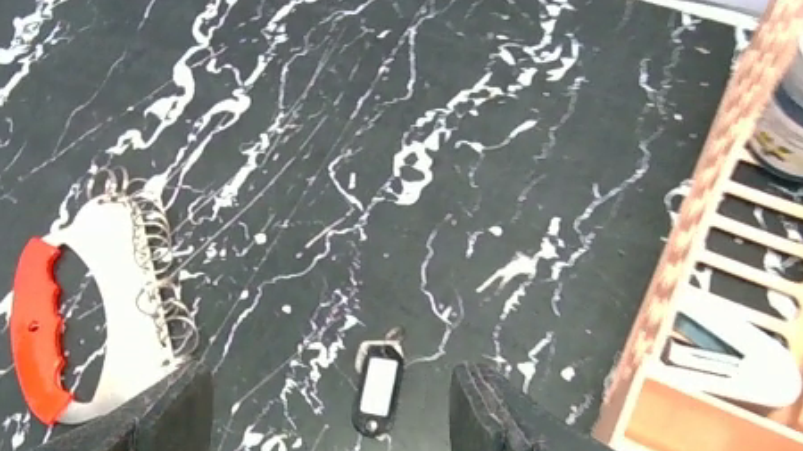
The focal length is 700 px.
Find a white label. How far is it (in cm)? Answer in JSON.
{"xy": [380, 377], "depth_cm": 36.8}
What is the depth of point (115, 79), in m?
0.473
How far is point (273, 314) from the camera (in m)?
0.393
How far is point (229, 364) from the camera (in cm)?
38.4
